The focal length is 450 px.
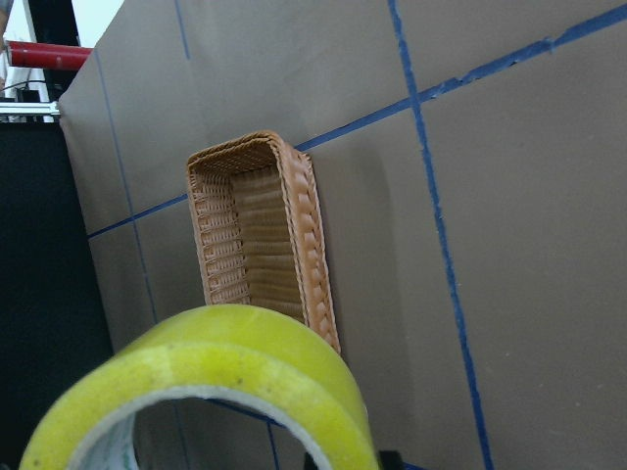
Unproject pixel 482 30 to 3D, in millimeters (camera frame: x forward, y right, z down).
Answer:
(375, 139, -168)

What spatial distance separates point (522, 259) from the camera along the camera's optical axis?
38.3cm

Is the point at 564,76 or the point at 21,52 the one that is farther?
the point at 21,52

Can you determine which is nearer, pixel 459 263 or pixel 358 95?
pixel 459 263

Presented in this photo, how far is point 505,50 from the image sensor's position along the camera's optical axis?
36.5 centimetres

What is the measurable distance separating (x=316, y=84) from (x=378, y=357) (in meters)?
0.328

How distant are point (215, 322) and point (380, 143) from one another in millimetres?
377

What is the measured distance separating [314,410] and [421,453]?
1.500ft

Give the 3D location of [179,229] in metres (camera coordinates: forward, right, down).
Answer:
(0.867, -0.258, -0.008)

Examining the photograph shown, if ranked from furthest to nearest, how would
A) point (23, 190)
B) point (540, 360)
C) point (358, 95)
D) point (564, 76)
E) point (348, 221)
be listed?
point (23, 190) → point (348, 221) → point (358, 95) → point (540, 360) → point (564, 76)

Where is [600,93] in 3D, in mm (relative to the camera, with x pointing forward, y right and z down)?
(321, 203, -100)

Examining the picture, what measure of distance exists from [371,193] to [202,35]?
40.0 centimetres

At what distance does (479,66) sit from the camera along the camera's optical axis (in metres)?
0.383

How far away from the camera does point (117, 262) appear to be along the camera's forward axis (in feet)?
3.878

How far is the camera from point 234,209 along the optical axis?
27.18 inches

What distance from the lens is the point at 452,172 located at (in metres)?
0.419

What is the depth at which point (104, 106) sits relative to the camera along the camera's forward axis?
1053 millimetres

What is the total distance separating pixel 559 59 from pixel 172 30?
0.628m

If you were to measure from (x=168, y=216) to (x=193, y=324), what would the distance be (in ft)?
2.652

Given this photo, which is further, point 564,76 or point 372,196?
point 372,196

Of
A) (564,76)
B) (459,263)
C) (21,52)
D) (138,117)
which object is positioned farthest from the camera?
(21,52)

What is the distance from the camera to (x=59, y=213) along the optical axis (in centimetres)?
131.4

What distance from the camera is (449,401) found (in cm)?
46.4
